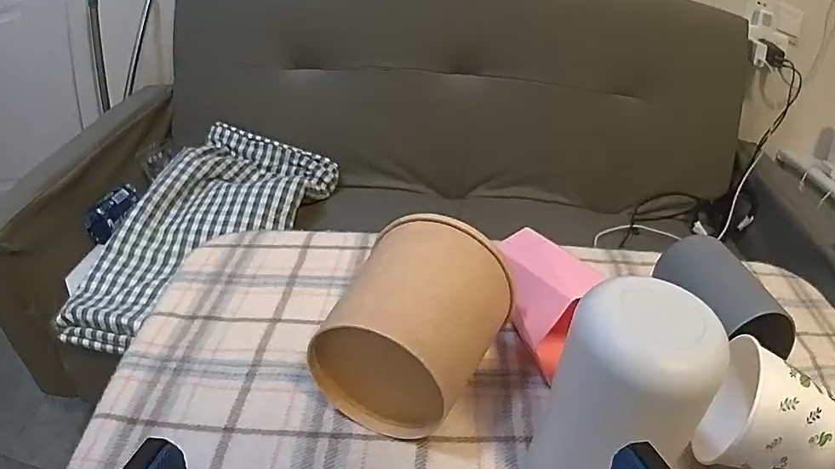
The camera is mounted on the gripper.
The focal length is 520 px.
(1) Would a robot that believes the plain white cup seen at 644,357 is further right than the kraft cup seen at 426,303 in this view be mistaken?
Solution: no
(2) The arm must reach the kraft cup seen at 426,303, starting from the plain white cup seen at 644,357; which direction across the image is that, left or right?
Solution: left
